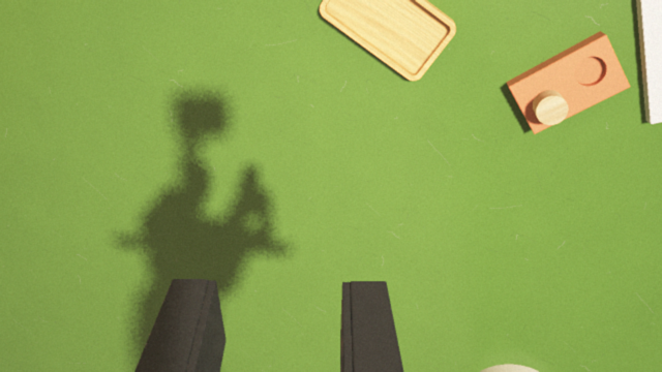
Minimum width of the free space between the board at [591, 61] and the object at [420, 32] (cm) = 5.3
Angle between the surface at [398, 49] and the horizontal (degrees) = 0
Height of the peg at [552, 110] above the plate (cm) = 1.5
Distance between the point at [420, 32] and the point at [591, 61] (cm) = 11.8
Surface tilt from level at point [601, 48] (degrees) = 0
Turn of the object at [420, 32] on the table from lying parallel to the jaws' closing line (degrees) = 33
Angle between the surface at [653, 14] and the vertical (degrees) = 90
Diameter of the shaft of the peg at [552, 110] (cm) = 2.1
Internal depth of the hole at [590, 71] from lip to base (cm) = 0.6
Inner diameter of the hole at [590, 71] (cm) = 2.1
